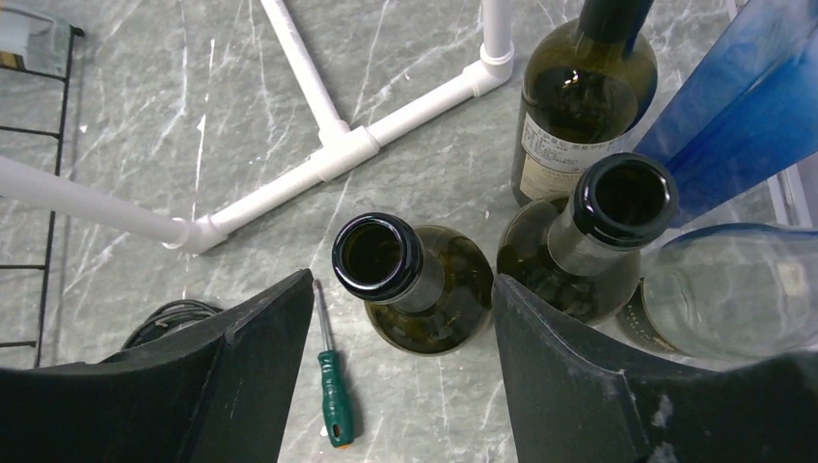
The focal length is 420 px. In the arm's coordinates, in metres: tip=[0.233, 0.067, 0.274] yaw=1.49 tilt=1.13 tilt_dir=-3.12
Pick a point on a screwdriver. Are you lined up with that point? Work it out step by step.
Screwdriver: pixel (336, 397)
Spot straight below the gripper: (400, 282)
Error right in the image ≈ -0.120 m
Error up in the image ≈ -0.074 m
Image right, in the arm's axes = (cos(yaw), sin(yaw)) = (cos(1.49), sin(1.49)) = (0.081, 0.997)
Image up, in the arm's axes = (-sin(yaw), cos(yaw)) = (-0.997, 0.081)
Move = error right × image right + error up × image up = -0.120 × (0.081, 0.997) + (-0.074) × (-0.997, 0.081) = (0.064, -0.126) m
Goal = tip + move = (0.233, 0.067) + (0.064, -0.126) = (0.297, -0.059) m
Length of the move = √(0.064² + (-0.126)²) = 0.141 m
Lined up (within 0.02 m)? 0.141 ≥ 0.02, so no
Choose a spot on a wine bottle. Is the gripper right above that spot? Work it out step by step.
Wine bottle: pixel (722, 306)
Spot straight below the gripper: (400, 282)
Error right in the image ≈ 0.149 m
Error up in the image ≈ -0.003 m
Image right, in the arm's axes = (cos(yaw), sin(yaw)) = (cos(1.49), sin(1.49)) = (0.081, 0.997)
Image up, in the arm's axes = (-sin(yaw), cos(yaw)) = (-0.997, 0.081)
Move = error right × image right + error up × image up = 0.149 × (0.081, 0.997) + (-0.003) × (-0.997, 0.081) = (0.015, 0.148) m
Goal = tip + move = (0.233, 0.067) + (0.015, 0.148) = (0.248, 0.215) m
Length of the move = √(0.015² + 0.148²) = 0.149 m
Lined up (within 0.02 m)? 0.149 ≥ 0.02, so no
